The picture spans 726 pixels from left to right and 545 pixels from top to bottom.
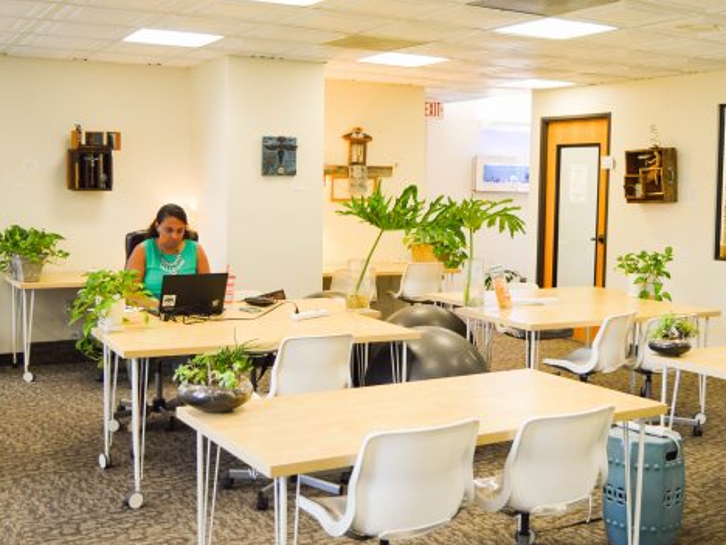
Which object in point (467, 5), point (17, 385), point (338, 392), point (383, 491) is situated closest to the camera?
point (383, 491)

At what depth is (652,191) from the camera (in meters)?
9.01

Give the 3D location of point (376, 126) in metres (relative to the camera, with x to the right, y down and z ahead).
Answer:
(0.15, -1.59, 10.27)

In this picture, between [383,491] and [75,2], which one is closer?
[383,491]

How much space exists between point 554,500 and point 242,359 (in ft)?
3.95

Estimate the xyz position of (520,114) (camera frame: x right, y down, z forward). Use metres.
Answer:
(2.33, -2.34, 13.87)

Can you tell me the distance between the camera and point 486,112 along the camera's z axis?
44.4ft

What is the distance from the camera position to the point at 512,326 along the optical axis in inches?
227

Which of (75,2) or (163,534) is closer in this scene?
(163,534)

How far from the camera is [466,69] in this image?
8.83 metres

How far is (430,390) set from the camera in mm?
3808

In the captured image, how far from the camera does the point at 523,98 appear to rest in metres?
13.6

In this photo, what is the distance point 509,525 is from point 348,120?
6448 mm

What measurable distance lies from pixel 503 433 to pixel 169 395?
431cm

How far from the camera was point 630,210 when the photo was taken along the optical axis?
950 centimetres

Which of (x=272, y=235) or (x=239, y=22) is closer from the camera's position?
(x=239, y=22)

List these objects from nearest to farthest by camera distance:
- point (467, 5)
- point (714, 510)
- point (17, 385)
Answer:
point (714, 510) < point (467, 5) < point (17, 385)

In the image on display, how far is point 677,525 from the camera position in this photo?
4.12 meters

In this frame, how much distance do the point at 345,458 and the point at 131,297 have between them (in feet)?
8.94

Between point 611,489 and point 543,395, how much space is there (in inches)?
27.4

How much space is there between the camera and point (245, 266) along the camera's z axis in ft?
27.6

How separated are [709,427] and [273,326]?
3098 mm

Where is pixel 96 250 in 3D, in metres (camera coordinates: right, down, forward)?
(-2.42, -0.20, 8.71)
